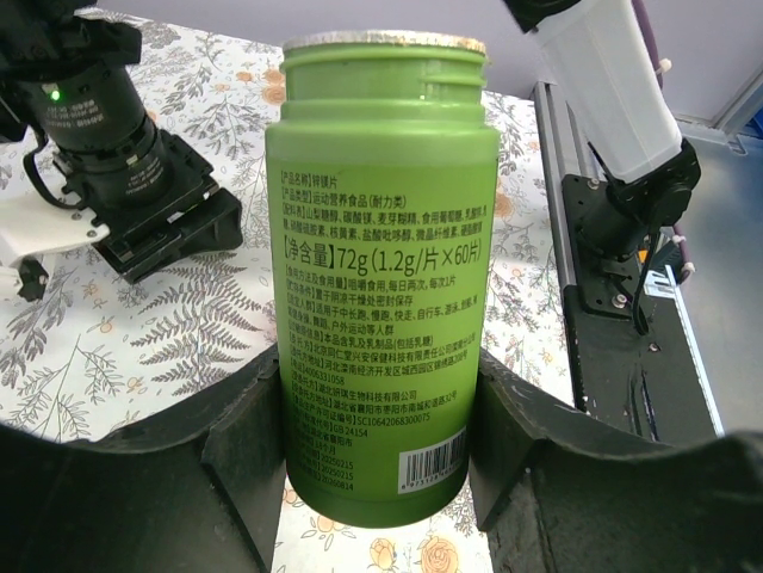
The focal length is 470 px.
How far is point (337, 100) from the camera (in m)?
0.081
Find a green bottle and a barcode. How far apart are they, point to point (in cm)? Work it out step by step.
Green bottle: pixel (384, 275), depth ≈ 8.6 cm
Barcode: pixel (432, 469), depth ≈ 10.5 cm
Difference across the image ≈ 4.5 cm
Depth difference = 10.5 − 8.6 = 1.9 cm
Straight-line distance = √(difference across the image² + depth difference²) = √(4.5² + 1.9²) = 4.9 cm
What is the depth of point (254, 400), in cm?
9.7
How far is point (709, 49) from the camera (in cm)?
63.6
